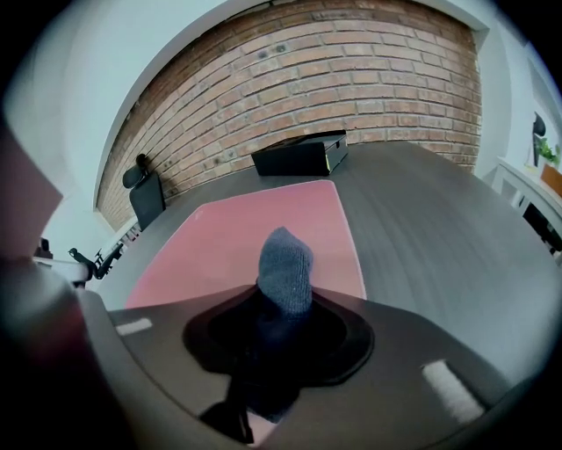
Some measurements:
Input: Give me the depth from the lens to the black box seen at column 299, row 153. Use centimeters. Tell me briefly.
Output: Depth: 30.2cm.
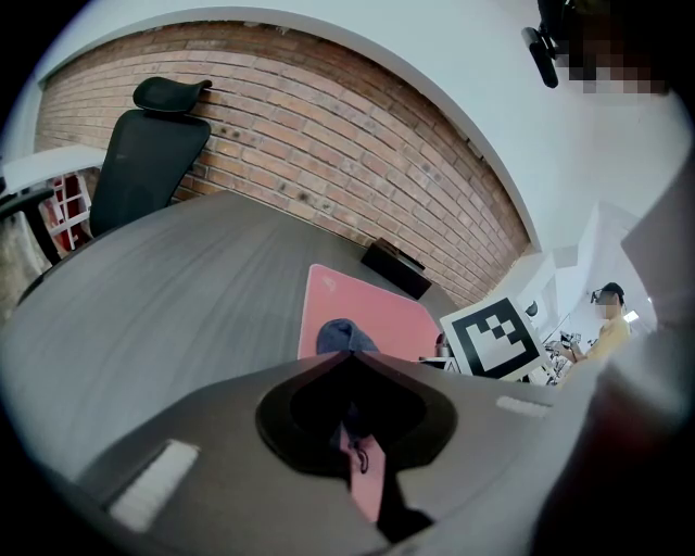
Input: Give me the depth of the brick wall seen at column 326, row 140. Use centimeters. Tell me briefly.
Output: Depth: 49.4cm.
